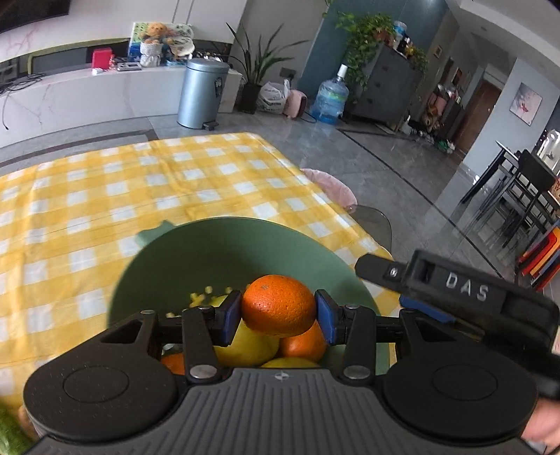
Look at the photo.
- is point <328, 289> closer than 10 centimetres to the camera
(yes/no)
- no
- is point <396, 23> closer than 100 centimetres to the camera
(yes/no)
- no
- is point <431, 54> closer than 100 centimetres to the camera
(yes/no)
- no
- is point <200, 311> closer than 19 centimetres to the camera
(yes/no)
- yes
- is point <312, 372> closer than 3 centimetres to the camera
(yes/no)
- no
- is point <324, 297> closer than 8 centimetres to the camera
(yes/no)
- no
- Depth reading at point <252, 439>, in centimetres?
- 3.9 centimetres from the camera.
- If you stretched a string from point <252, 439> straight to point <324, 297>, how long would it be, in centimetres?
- About 9.3 centimetres.
